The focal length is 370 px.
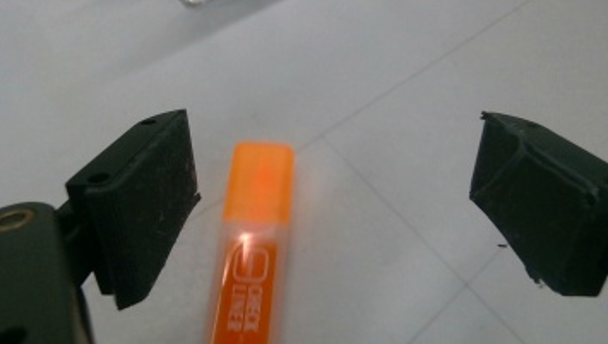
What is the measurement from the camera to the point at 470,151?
0.591 feet

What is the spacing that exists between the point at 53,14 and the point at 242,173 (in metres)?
0.169

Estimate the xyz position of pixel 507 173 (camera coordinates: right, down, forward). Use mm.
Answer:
(48, 0, 87)

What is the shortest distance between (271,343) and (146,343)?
0.048 metres

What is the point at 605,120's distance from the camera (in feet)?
0.633

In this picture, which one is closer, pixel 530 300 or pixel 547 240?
pixel 547 240

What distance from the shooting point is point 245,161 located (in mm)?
153

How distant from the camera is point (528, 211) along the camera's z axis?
0.266 ft

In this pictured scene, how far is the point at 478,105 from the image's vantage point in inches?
7.68

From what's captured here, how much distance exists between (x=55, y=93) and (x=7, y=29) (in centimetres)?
6.2

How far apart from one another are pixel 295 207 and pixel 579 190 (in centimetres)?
11.1

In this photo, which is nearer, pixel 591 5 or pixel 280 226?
pixel 280 226

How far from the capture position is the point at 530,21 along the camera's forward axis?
0.230 metres

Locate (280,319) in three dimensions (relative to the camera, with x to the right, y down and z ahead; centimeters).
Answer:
(-0.8, 5.2, 13.1)

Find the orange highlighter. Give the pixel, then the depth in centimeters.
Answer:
[254,262], 13.3 centimeters

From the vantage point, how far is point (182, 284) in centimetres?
14.6

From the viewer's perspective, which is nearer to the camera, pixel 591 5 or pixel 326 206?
pixel 326 206

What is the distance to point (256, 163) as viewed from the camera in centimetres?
15.3
